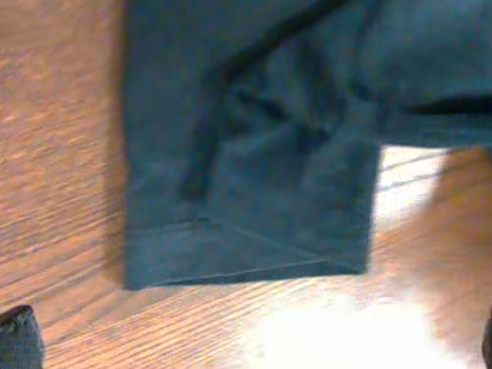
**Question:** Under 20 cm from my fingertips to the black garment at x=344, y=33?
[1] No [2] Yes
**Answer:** 2

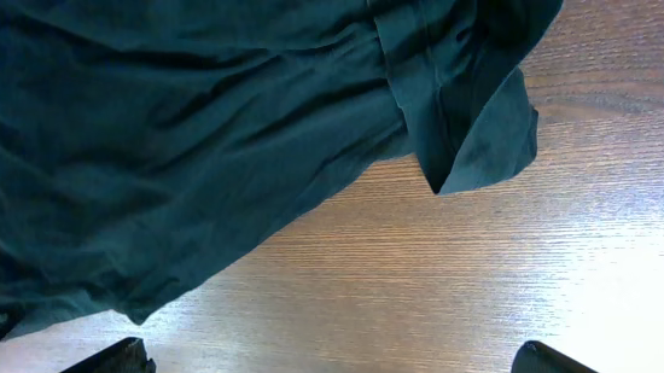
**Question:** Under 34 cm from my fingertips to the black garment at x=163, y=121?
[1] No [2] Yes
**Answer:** 2

